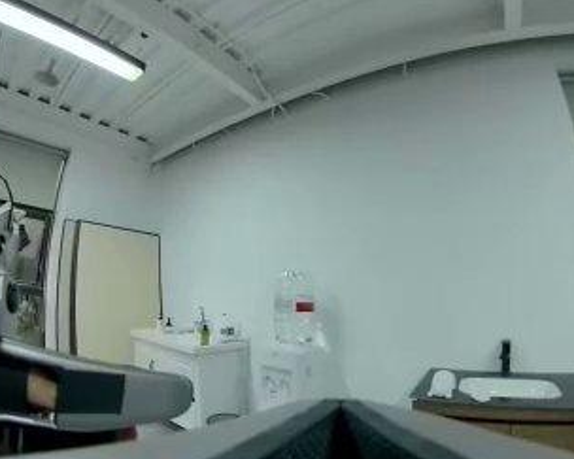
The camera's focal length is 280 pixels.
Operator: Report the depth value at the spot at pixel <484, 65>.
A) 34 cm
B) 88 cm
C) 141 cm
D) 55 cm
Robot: C
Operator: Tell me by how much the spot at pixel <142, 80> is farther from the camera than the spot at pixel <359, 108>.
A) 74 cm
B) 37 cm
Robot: B
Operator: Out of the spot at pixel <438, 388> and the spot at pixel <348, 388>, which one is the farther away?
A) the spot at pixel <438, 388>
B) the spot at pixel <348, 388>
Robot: B
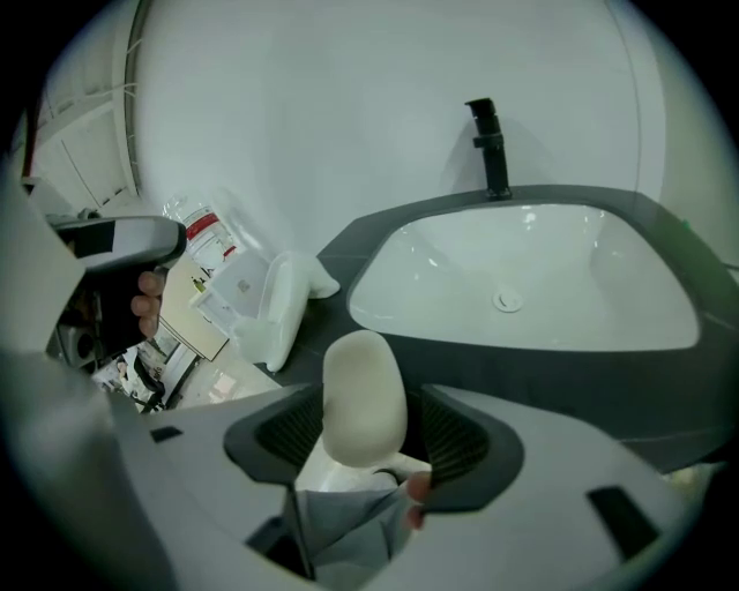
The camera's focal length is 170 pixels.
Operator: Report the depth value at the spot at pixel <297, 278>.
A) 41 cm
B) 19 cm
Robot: B
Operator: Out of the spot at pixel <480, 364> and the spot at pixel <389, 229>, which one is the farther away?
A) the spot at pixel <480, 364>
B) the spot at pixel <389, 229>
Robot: B
